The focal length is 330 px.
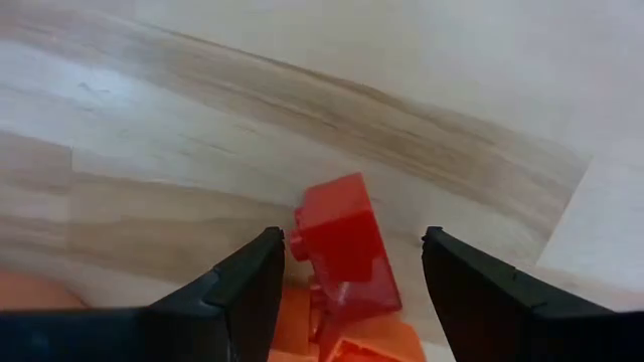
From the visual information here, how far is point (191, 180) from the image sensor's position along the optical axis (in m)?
0.11

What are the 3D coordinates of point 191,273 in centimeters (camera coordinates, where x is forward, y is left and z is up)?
(12.0, 4.9, -3.3)

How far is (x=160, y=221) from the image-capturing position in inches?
4.46

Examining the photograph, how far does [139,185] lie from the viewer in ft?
0.36

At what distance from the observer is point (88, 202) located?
111 millimetres

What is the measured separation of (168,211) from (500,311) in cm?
10.2

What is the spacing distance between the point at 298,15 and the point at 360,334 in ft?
0.32

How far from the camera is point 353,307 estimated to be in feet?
0.33

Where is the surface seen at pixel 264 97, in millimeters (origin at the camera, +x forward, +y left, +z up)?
(100, 19, 27)

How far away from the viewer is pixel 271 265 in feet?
0.28

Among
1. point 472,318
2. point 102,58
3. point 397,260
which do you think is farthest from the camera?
point 397,260

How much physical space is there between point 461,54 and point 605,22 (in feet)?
0.14

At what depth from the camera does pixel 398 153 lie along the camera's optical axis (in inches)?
4.16

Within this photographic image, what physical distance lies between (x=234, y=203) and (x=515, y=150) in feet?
0.31

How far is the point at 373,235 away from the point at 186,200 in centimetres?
6.5

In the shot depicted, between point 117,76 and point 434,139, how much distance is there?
0.10m

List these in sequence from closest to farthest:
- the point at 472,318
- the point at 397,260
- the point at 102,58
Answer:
the point at 472,318 < the point at 102,58 < the point at 397,260

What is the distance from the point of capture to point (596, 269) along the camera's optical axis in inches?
4.70

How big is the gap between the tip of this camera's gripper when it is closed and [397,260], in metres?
0.02

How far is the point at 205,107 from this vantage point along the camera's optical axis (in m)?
0.10

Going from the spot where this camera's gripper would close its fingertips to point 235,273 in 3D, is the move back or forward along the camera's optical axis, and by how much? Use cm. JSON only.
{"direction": "back", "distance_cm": 3.8}

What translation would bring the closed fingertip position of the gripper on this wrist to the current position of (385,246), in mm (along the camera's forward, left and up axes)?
(7, -12, -3)

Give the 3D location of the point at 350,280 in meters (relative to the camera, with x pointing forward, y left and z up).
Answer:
(0.096, -0.008, -0.028)

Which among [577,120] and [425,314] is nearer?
[577,120]

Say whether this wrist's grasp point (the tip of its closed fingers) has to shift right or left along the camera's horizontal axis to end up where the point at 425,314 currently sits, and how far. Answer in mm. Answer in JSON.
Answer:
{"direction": "right", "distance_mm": 29}

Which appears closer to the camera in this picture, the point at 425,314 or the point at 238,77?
the point at 238,77
